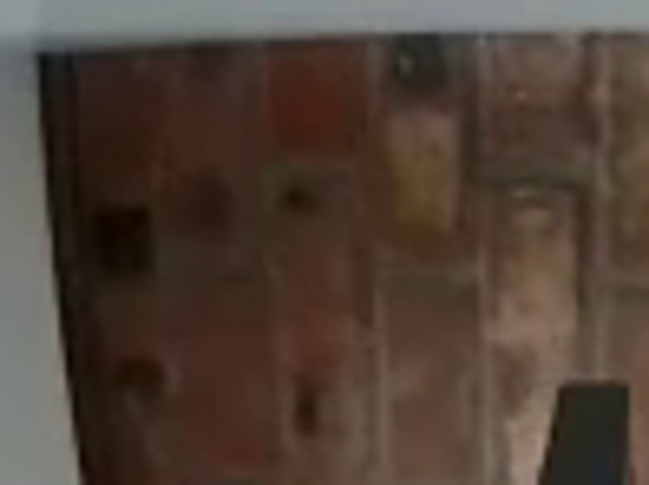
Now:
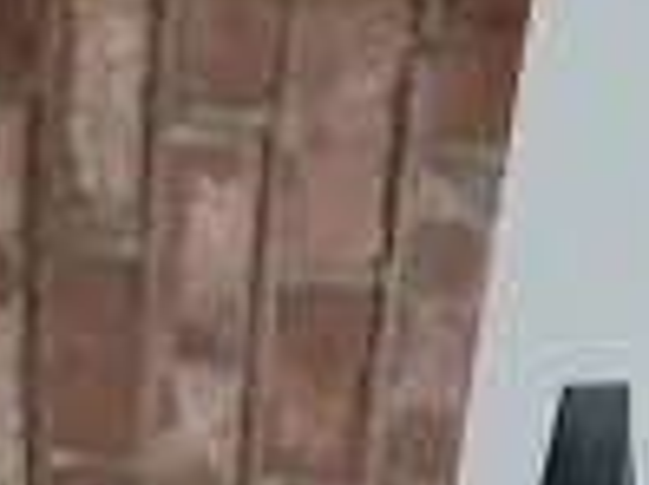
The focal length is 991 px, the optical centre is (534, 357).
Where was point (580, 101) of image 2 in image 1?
out of view
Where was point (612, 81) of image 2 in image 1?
out of view
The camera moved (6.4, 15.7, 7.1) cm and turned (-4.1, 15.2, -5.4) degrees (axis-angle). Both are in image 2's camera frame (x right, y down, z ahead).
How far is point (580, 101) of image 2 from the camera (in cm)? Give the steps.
In image 1: out of view, so can't triangulate
Depth ≈ 37.3 cm
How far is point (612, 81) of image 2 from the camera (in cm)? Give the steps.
In image 1: out of view, so can't triangulate
Depth ≈ 37.1 cm
